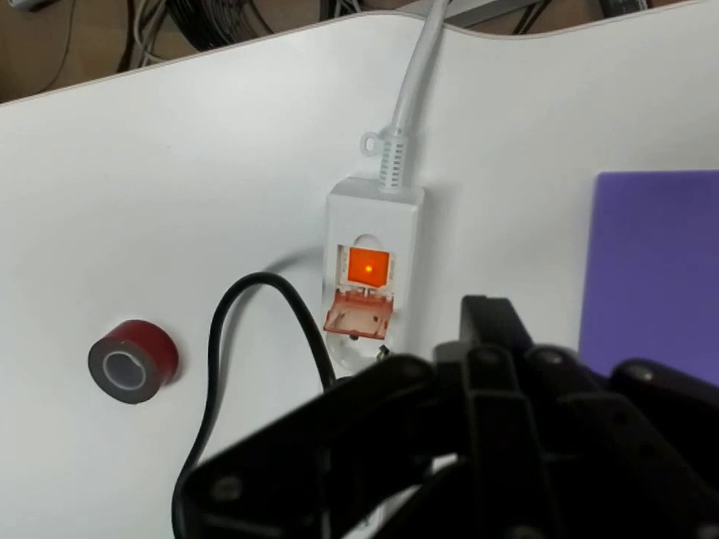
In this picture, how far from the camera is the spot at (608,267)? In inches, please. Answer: roughly 12.0 inches
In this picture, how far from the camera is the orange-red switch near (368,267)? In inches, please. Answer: roughly 11.4 inches
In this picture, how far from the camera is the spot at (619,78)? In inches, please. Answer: roughly 10.7 inches
